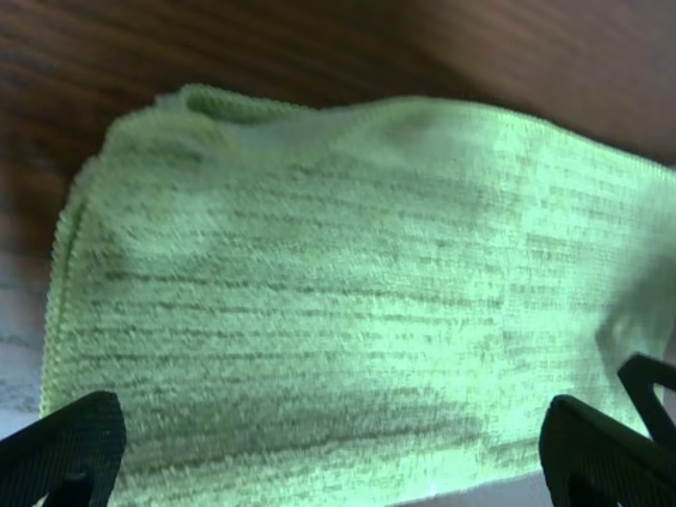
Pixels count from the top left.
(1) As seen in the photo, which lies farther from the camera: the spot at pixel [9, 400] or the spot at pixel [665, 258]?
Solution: spot at pixel [665, 258]
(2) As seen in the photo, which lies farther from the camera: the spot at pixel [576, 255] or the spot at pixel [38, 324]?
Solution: spot at pixel [576, 255]
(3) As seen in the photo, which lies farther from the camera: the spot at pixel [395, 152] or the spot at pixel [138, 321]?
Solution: spot at pixel [395, 152]
